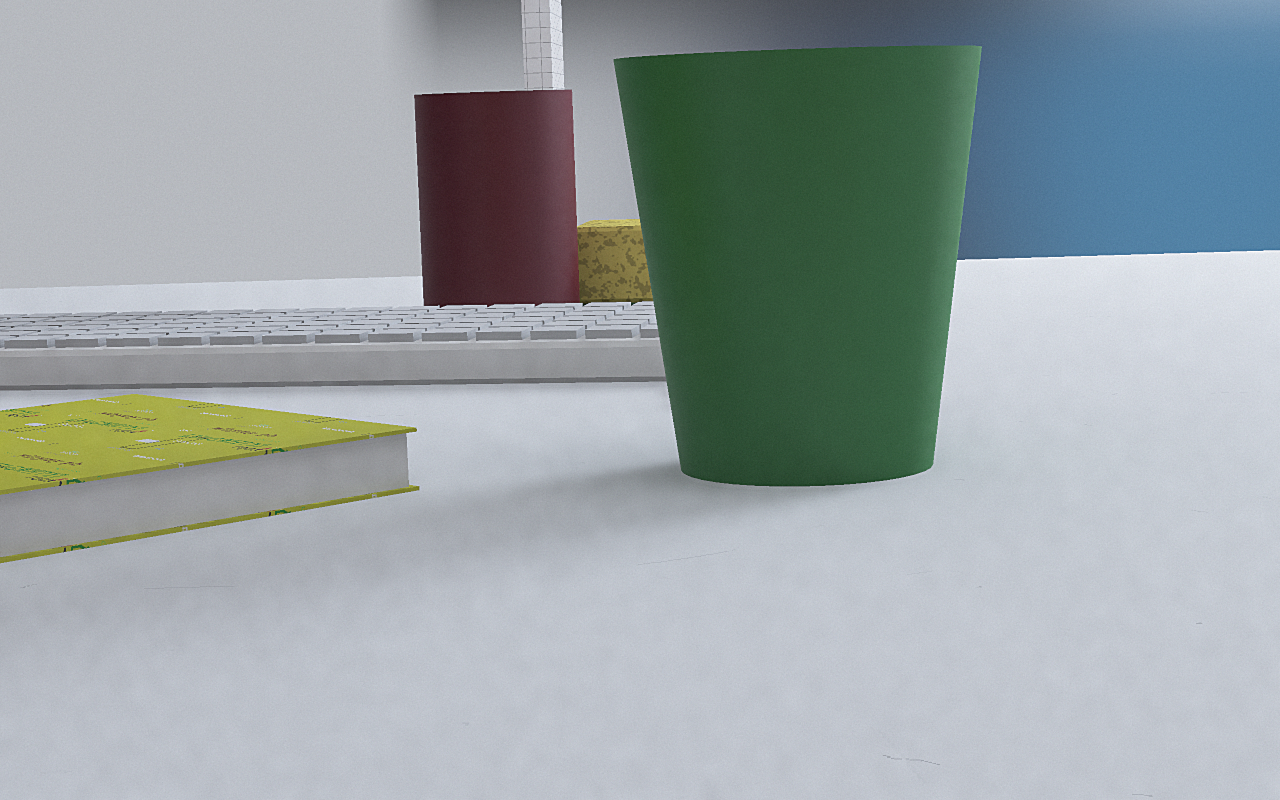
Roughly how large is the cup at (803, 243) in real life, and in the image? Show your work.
Real size ~ 10.3 cm
Opposite edges: (797, 49), (811, 485)
Size in pixels = sqrt((811 - 797)**2 + (485 - 49)**2) = 436 px
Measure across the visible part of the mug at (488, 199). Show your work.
Real size ~ 6.6 cm
Opposite edges: (419, 202), (575, 196)
Size in pixels = sqrt((575 - 419)**2 + (202 - 196)**2) = 156 px
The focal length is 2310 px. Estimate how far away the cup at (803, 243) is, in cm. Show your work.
Distance from the camera = focal length * real size / size in pixels = 2310 * 10.3 / 436 = 54.6 cm
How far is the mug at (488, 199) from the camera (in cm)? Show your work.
Distance from the camera = focal length * real size / size in pixels = 2310 * 6.6 / 156 = 97.7 cm
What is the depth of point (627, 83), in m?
0.56
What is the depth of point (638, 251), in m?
1.02
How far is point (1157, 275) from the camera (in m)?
1.15
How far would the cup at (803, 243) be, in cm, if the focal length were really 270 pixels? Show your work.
Distance from the camera = focal length * real size / size in pixels = 270 * 10.3 / 436 = 6.4 cm
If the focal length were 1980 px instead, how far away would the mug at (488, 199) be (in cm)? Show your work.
Distance from the camera = focal length * real size / size in pixels = 1980 * 6.6 / 156 = 83.8 cm
